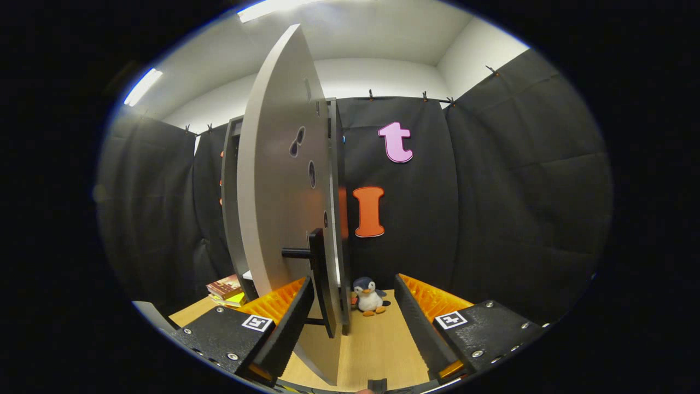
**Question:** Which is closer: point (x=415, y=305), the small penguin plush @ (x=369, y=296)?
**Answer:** point (x=415, y=305)

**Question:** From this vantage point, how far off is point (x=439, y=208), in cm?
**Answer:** 91.6 centimeters

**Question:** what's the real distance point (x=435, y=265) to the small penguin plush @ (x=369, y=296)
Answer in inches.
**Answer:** 18.3 inches

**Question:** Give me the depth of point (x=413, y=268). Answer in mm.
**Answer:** 935 millimeters

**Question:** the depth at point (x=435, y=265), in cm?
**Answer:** 92.1 centimeters

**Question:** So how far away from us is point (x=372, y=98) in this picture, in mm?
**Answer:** 926 millimeters

